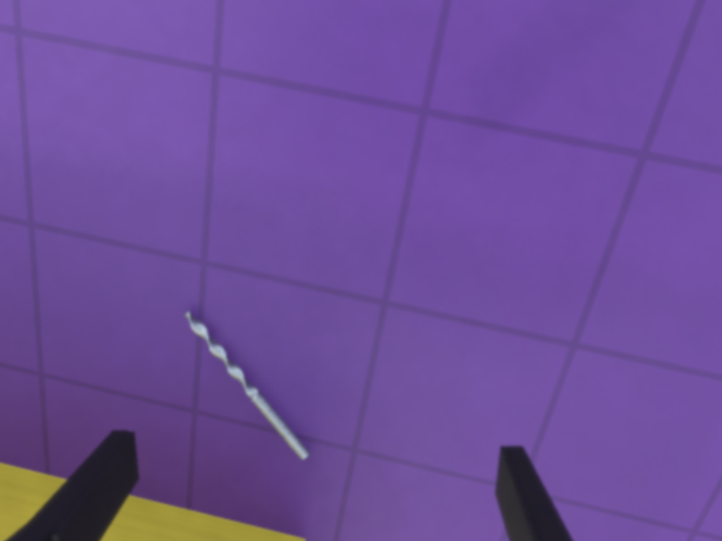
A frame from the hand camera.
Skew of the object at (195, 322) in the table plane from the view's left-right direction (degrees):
55°
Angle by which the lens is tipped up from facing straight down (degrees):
24°
